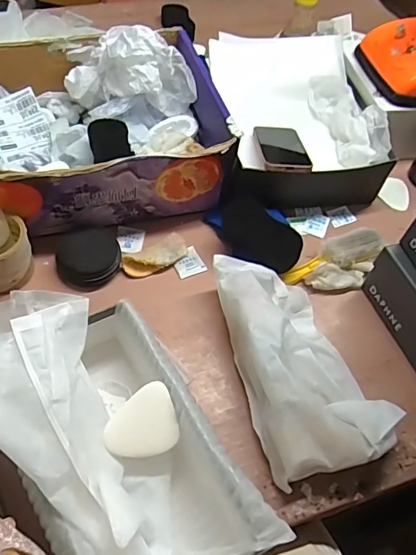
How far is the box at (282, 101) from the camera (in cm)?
82.2
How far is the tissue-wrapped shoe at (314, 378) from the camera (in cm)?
59.6
